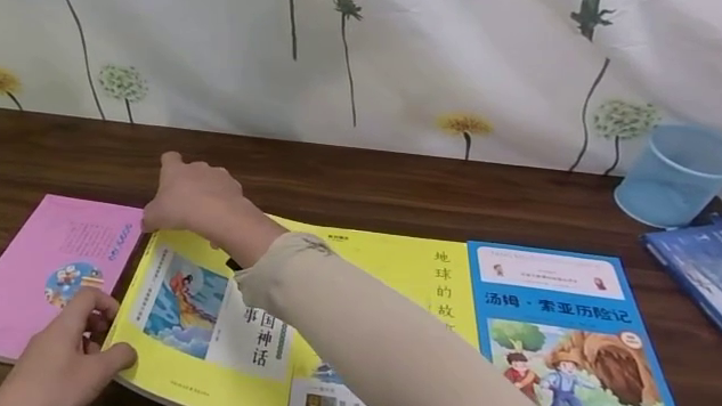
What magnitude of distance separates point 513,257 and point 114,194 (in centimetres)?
45.1

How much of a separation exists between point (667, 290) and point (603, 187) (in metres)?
0.16

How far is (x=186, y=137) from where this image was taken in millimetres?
723

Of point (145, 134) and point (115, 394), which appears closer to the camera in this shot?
point (115, 394)

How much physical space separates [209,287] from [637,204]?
0.51 metres

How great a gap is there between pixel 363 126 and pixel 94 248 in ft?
1.20

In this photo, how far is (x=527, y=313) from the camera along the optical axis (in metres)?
0.58

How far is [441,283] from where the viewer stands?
0.59 metres

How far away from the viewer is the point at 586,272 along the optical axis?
0.63 m

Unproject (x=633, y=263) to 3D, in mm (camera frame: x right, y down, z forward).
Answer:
(282, 67, 658)

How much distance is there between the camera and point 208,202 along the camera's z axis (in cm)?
40.8

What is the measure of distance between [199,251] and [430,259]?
244mm

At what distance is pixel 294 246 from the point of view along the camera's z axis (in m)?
0.37

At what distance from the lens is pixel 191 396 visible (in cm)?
44.3

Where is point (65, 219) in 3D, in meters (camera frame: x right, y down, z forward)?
(-0.326, 0.023, 0.566)

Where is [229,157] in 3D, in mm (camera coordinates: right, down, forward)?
(-172, -66, 702)

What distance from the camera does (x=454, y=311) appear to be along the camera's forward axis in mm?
573

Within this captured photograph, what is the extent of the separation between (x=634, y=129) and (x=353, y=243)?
0.37 metres

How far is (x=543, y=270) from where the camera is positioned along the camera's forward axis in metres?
0.62
